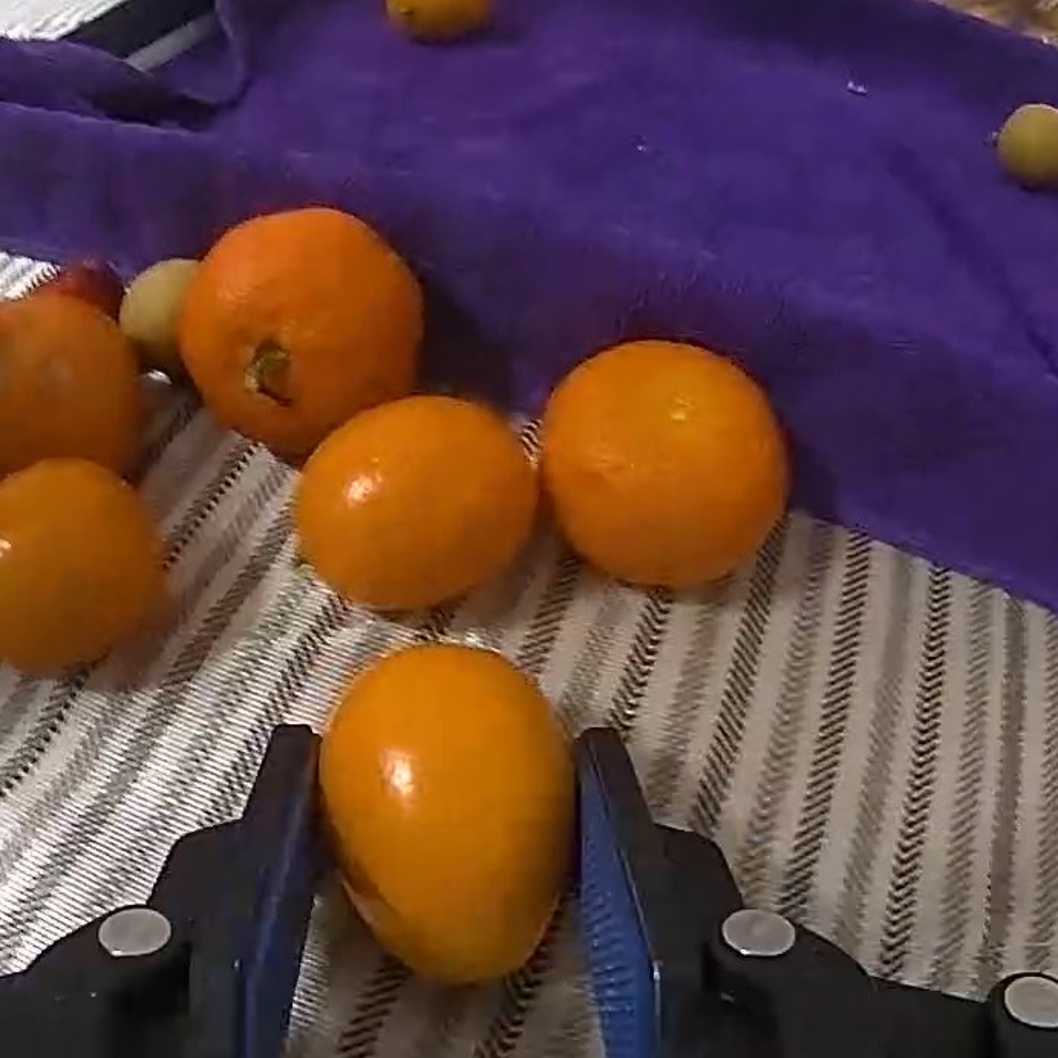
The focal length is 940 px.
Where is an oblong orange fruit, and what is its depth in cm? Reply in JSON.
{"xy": [444, 810], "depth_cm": 9.8}
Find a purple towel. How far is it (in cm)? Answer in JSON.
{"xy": [737, 190], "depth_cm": 21.6}
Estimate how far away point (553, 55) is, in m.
0.27
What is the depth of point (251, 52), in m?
0.26
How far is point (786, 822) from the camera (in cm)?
12.1
